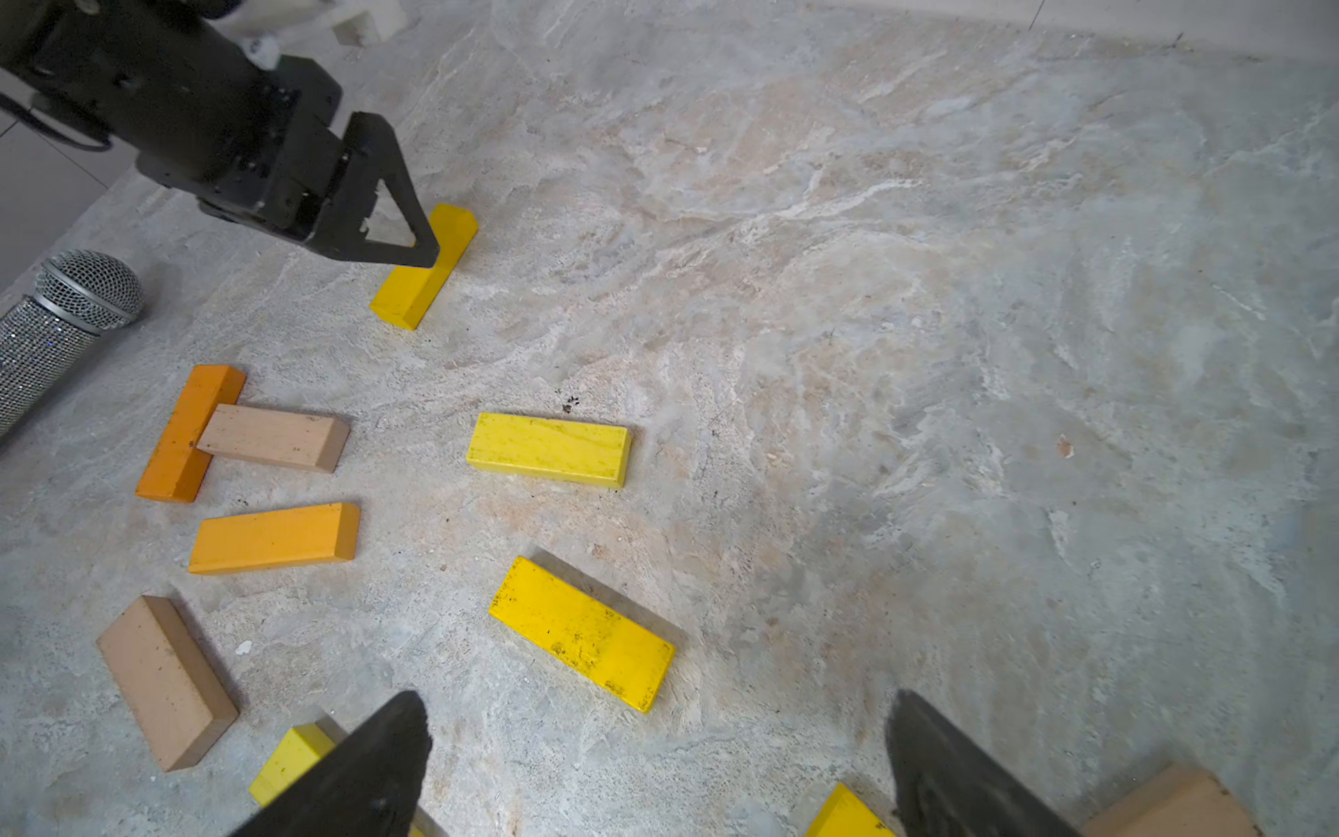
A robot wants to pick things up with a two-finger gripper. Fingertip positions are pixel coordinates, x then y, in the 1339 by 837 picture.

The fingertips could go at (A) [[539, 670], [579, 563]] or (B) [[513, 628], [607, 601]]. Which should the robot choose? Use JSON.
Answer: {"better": "A", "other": "too_narrow"}

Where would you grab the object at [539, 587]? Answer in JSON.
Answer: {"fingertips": [[557, 684], [609, 578]]}

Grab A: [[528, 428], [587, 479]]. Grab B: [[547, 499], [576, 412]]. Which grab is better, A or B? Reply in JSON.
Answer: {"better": "B", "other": "too_narrow"}

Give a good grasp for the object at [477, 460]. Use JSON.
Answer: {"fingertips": [[539, 497], [561, 409]]}

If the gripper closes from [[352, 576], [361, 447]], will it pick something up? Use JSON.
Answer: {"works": false, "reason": "off_balance"}

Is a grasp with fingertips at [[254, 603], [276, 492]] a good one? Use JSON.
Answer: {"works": true}

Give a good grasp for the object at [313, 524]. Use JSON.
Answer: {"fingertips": [[271, 591], [292, 498]]}

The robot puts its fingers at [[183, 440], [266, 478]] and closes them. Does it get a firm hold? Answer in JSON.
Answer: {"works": false, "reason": "finger_hits_object"}

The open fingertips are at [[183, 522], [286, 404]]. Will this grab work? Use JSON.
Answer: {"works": true}

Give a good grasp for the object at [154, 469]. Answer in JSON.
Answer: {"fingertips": [[242, 481], [275, 400]]}

